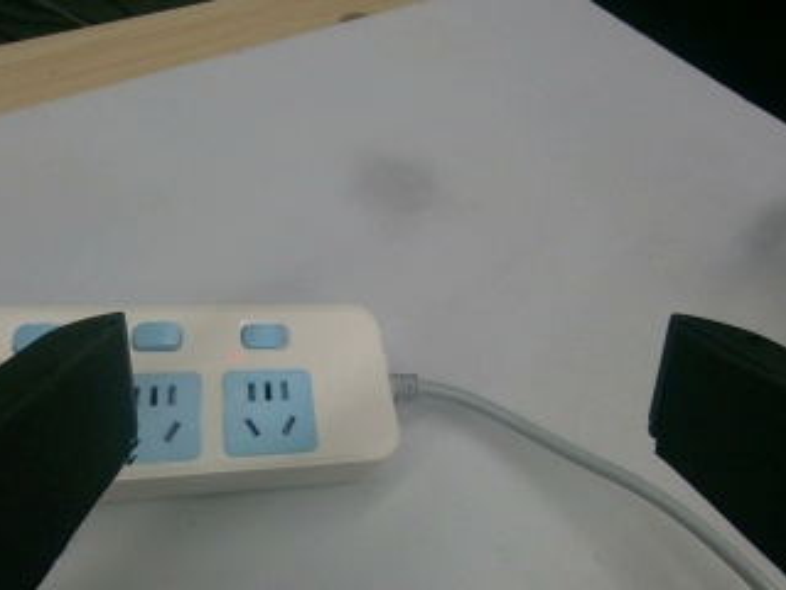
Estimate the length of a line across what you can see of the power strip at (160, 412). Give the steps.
True span ≈ 7.2 cm
Edge pixels: (160, 309), (161, 496)
Apparent span = √((161 - 160)² + (496 - 309)²) = 187 px
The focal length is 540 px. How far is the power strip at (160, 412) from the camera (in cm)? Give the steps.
Distance from the camera = focal length · true span / apparent span = 540 · 7.2 / 187 = 20.8 cm
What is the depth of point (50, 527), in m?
0.07
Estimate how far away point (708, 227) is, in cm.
37.3
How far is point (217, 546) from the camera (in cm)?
20.1
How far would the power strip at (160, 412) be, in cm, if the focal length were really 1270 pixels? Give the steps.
Distance from the camera = focal length · true span / apparent span = 1270 · 7.2 / 187 = 48.9 cm
